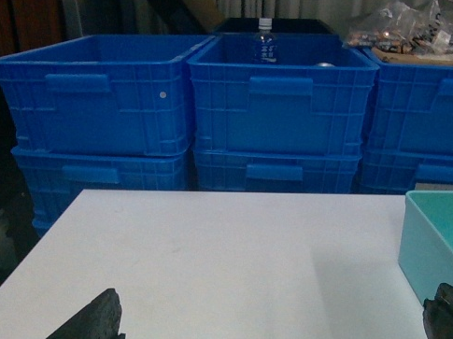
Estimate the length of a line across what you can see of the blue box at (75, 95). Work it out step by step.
Real size ~ 30.9 cm
Opposite edges: (5, 95), (191, 95)
Size in pixels = 191 - 5 = 186 px
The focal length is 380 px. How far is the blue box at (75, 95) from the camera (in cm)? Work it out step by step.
Distance = focal length * real size / size in pixels = 380 * 30.9 / 186 = 63.1 cm
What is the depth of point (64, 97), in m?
0.609
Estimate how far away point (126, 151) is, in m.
0.653
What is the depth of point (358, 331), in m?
0.398
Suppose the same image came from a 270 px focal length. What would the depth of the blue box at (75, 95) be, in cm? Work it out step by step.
Distance = focal length * real size / size in pixels = 270 * 30.9 / 186 = 44.9 cm
